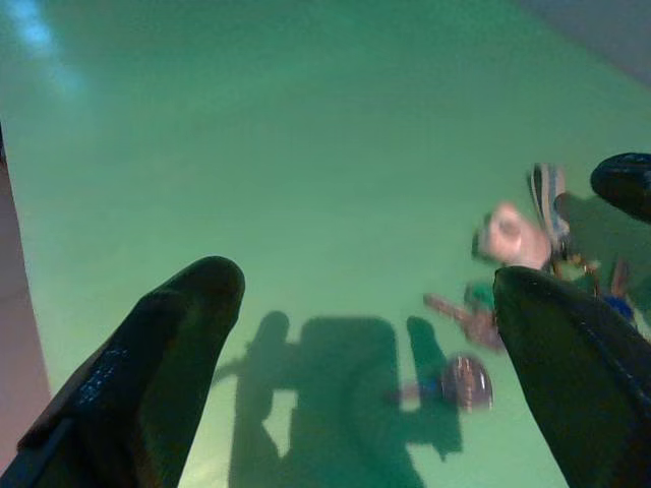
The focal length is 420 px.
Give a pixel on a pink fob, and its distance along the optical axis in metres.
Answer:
(514, 237), 0.224 metres

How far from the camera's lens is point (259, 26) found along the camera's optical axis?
38.7 centimetres

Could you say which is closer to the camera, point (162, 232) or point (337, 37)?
point (162, 232)

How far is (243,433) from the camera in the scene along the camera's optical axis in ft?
0.609

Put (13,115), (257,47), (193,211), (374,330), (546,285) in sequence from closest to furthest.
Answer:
(546,285) → (374,330) → (193,211) → (13,115) → (257,47)

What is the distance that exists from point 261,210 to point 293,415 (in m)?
0.123

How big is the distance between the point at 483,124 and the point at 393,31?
0.478ft

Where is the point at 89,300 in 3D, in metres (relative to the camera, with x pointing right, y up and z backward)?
(-0.129, -0.029, -0.219)

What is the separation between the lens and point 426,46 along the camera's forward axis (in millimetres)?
370

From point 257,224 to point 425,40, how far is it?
10.02 inches

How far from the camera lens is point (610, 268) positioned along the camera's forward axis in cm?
23.9

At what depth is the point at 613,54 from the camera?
0.346 metres

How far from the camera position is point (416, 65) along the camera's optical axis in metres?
0.353

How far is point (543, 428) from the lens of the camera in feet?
0.272

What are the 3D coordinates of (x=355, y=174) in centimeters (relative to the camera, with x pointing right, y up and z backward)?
(1.7, 4.8, -27.6)

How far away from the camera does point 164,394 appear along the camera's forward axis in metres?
0.066

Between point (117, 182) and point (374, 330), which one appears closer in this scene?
point (374, 330)

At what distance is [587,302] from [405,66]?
32.3cm
